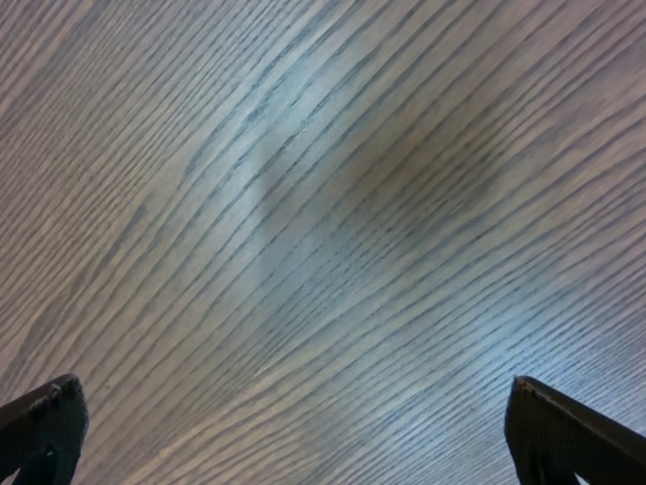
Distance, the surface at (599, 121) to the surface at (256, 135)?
It comes to 16.8 centimeters.
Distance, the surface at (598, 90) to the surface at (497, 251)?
It comes to 8.8 centimeters.
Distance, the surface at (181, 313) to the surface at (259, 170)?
It comes to 10.0 centimeters.
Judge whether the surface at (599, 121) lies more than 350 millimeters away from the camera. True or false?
False.
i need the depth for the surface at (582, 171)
The depth is 22.3 centimeters.
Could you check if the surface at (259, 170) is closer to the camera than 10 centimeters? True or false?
False.
